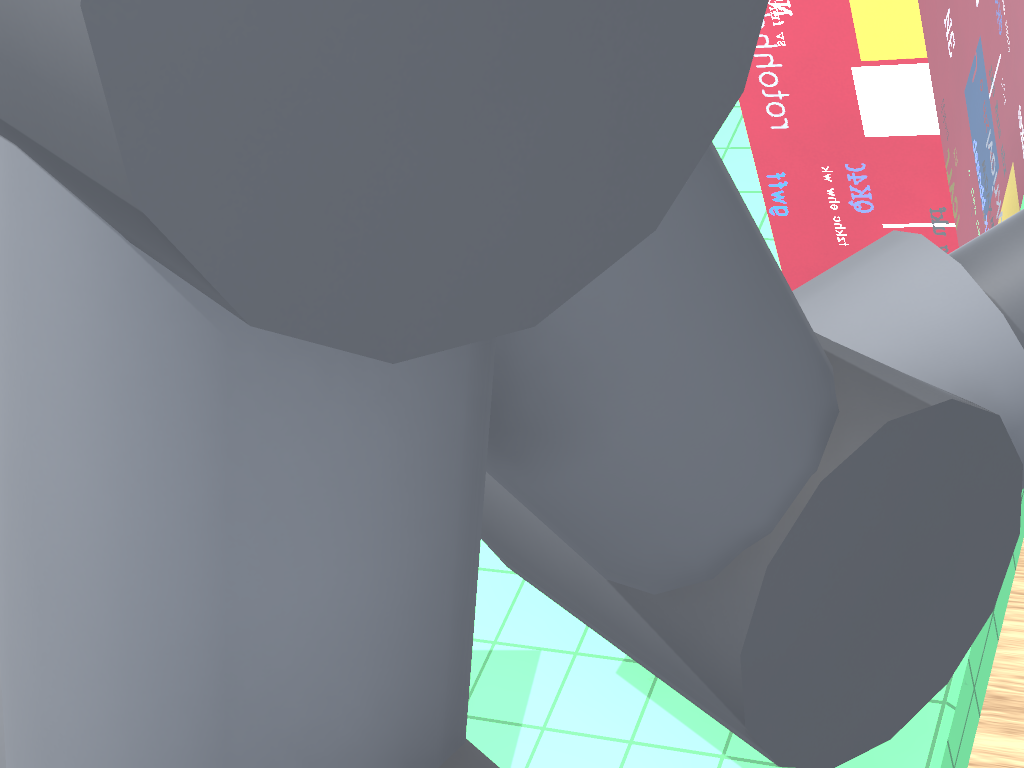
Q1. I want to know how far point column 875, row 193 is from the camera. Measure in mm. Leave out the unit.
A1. 509

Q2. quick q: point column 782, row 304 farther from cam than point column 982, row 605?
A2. no

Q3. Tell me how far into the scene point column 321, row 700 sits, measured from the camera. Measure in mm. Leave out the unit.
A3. 244

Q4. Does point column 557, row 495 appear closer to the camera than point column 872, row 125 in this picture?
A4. yes

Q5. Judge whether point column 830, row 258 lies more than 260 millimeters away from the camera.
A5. yes

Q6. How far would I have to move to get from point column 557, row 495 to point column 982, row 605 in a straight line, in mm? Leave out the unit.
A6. 146

